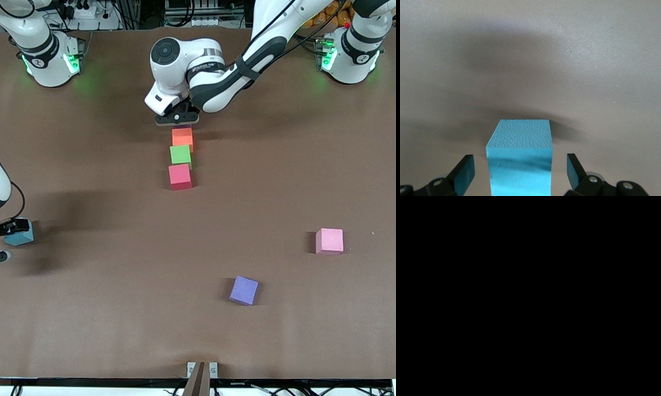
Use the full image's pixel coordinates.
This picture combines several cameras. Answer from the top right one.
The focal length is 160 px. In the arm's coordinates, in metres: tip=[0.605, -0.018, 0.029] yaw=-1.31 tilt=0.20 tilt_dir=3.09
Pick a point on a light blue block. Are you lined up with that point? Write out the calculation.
Light blue block: at (520, 157)
Where the gripper would land: (520, 155)
Gap right in the picture: about 0.002 m
Gap up in the picture: about 0.017 m
Picture right, in the arm's axes = (cos(yaw), sin(yaw)) = (cos(-1.31), sin(-1.31)) = (0.258, -0.966)
Picture up, in the arm's axes = (-sin(yaw), cos(yaw)) = (0.966, 0.258)
Move = gap right * picture right + gap up * picture up = 0.002 * (0.258, -0.966) + 0.017 * (0.966, 0.258) = (0.017, 0.002) m
Target = tip + move = (0.605, -0.018) + (0.017, 0.002) = (0.622, -0.016) m
Distance to move = sqrt(0.017^2 + 0.002^2) = 0.017 m
Lined up (within 0.02 m)? 0.017 < 0.02, so yes
